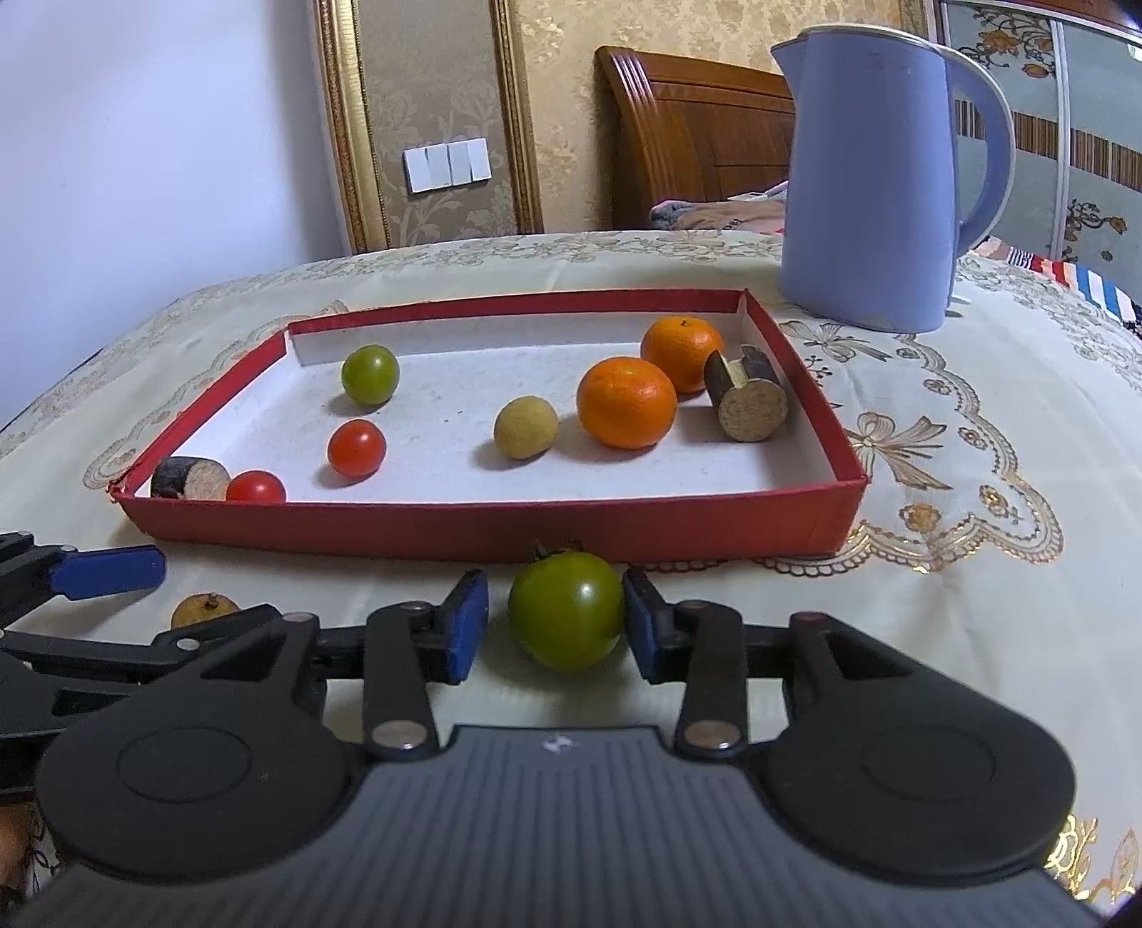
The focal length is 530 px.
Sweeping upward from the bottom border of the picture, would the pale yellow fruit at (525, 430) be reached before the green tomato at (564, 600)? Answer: no
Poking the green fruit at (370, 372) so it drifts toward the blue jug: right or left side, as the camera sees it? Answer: left
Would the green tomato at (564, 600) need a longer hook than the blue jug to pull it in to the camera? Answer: no
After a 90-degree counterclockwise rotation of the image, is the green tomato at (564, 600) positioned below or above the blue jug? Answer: below
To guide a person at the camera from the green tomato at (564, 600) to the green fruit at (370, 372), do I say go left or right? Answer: left
